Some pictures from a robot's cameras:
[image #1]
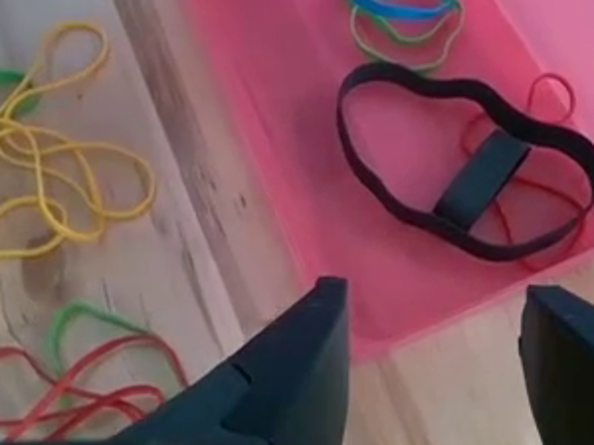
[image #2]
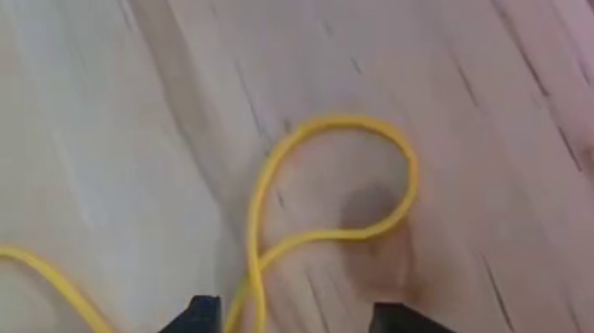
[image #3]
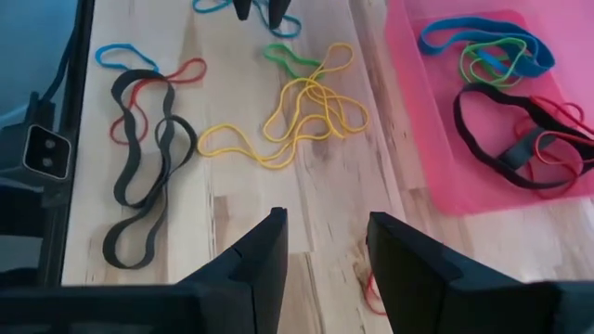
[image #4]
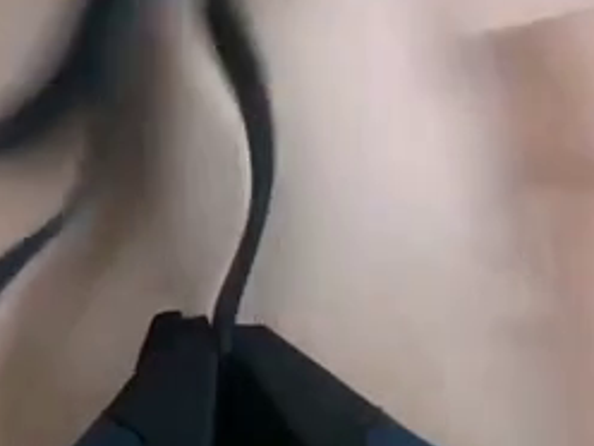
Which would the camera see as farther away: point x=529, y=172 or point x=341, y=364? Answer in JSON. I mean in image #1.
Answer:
{"value": "point x=529, y=172"}
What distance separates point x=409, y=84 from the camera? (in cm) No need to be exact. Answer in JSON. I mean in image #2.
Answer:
{"value_cm": 13}
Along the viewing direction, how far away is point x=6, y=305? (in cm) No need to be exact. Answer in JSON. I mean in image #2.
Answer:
{"value_cm": 14}
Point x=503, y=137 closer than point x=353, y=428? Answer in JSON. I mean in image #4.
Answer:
{"value": false}
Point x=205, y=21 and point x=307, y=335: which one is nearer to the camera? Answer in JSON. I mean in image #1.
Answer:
{"value": "point x=307, y=335"}
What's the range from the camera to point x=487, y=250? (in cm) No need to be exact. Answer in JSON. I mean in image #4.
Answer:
{"value_cm": 11}
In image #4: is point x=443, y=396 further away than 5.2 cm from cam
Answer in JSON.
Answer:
{"value": true}
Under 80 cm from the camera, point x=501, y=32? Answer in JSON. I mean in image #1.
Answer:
{"value": true}
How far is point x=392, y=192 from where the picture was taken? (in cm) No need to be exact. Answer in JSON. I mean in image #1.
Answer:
{"value_cm": 30}
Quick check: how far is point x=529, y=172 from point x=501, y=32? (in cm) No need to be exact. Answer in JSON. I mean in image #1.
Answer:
{"value_cm": 9}
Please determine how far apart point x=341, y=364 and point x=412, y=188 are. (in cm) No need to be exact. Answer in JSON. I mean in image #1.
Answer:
{"value_cm": 22}
